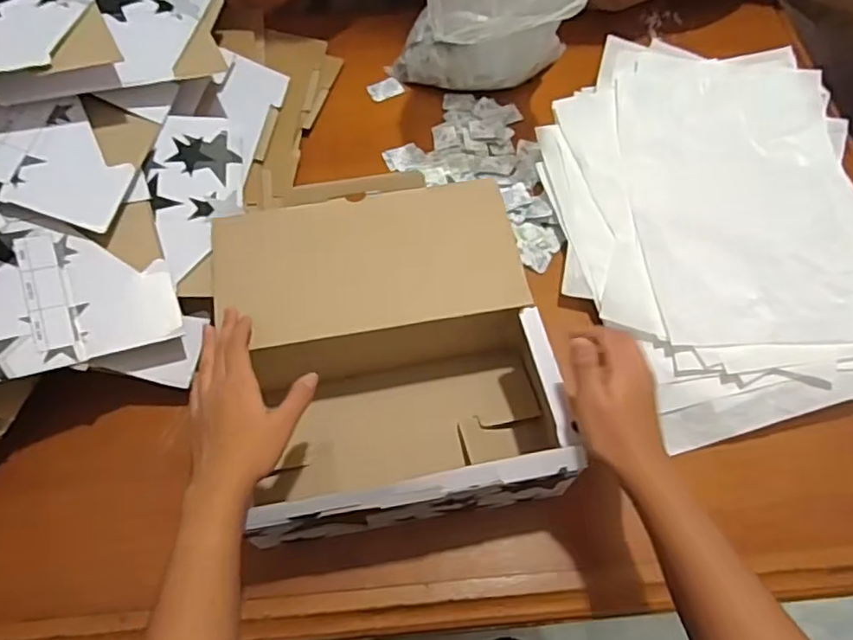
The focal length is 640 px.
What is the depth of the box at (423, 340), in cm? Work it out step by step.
Opposite edges: (247, 517), (587, 461)
True span ≈ 32.0 cm
Apparent span = √((587 - 247)² + (517 - 461)²) = 345 px
Distance from the camera = focal length · true span / apparent span = 640 · 32.0 / 345 = 59.4 cm
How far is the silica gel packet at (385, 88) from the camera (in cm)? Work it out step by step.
Opposite edges: (369, 96), (402, 83)
True span ≈ 4.4 cm
Apparent span = √((402 - 369)² + (96 - 83)²) = 35 px
Distance from the camera = focal length · true span / apparent span = 640 · 4.4 / 35 = 80.5 cm
